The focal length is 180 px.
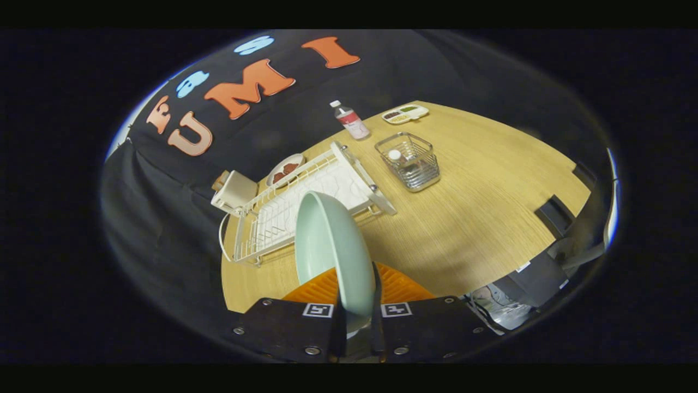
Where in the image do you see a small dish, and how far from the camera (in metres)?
[284, 170], 0.649 metres

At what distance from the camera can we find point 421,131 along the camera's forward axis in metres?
0.44

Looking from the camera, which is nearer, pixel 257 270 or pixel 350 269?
pixel 350 269

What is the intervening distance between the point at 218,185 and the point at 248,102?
1.385 feet

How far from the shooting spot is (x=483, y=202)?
0.808 feet

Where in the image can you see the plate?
(332, 251)

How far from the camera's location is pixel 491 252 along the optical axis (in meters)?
0.19

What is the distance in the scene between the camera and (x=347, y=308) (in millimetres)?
83

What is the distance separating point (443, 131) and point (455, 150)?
0.10 m

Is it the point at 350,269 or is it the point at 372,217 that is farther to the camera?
the point at 372,217

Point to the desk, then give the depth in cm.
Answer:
[480,218], 23.5 cm

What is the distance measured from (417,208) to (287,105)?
2.226ft

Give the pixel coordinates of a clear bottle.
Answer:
(350, 119)

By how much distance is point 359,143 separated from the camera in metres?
0.56

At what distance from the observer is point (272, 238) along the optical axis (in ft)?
1.43

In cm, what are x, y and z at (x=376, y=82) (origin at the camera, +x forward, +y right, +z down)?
(56.5, 9.5, -57.1)

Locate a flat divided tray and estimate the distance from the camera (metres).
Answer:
(405,113), 0.497 metres

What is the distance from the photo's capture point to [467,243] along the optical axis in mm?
224

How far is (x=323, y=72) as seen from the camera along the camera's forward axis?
0.50m

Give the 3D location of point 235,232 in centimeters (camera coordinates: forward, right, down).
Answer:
(60.9, -48.0, 13.4)

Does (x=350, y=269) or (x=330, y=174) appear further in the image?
(x=330, y=174)

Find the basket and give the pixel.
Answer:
(409, 161)

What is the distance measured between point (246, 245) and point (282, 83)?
702 mm
